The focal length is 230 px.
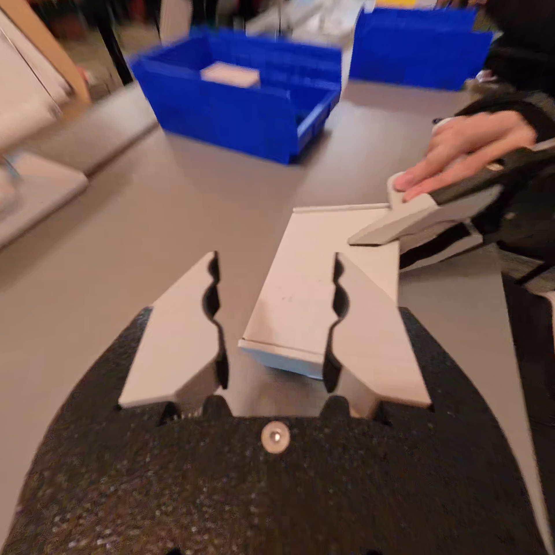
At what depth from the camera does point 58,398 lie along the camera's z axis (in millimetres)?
201

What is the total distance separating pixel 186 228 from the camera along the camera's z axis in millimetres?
310

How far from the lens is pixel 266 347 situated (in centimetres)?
16.1

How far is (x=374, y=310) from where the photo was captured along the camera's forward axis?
91 millimetres

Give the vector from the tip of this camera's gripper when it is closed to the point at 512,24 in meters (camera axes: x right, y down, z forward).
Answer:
(0.626, -0.662, 0.469)

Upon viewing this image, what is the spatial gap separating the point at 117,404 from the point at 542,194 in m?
0.26

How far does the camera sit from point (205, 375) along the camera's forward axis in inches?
2.65

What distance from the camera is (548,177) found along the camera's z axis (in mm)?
147

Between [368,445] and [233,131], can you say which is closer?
[368,445]

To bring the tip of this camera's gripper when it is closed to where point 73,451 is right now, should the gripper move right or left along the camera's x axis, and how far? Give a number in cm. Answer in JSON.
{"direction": "left", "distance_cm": 4.5}

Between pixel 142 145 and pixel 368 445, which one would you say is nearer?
pixel 368 445

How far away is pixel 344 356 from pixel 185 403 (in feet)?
0.16

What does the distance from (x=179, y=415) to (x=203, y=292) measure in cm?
4.7

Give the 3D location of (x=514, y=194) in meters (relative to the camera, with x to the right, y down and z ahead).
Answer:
(0.162, -0.057, 0.159)

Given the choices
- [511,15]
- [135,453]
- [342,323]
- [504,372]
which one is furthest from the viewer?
[511,15]

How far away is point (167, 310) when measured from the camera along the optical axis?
0.292 feet

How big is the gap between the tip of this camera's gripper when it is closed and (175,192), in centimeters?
27.4

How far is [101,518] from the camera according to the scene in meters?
0.04

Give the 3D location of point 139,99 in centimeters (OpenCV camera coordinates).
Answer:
(-31.0, -40.1, 52.4)

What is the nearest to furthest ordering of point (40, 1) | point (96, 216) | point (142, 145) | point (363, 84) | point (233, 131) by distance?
point (96, 216)
point (233, 131)
point (142, 145)
point (363, 84)
point (40, 1)

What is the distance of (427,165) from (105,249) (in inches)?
13.90

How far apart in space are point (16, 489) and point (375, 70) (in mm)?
872

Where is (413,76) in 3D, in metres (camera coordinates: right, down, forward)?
(0.321, -0.473, 0.548)

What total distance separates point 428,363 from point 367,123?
53.1 cm

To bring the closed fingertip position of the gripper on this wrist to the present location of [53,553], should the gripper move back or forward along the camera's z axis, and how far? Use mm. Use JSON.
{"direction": "back", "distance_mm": 116}

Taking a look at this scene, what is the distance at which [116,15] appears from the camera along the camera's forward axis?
368.5 cm

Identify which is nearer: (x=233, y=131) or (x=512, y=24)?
(x=233, y=131)
